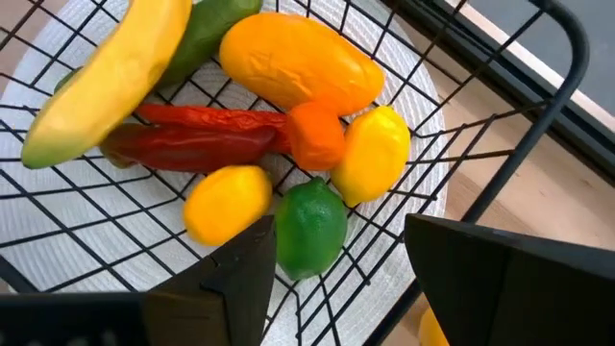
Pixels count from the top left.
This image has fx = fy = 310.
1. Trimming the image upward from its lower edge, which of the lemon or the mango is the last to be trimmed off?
the mango
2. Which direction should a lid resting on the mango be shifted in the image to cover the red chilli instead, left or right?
left
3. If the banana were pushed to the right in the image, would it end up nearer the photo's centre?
yes
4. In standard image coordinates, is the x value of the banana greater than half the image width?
no
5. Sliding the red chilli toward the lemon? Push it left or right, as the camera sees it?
right
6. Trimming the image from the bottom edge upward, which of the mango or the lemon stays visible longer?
the mango
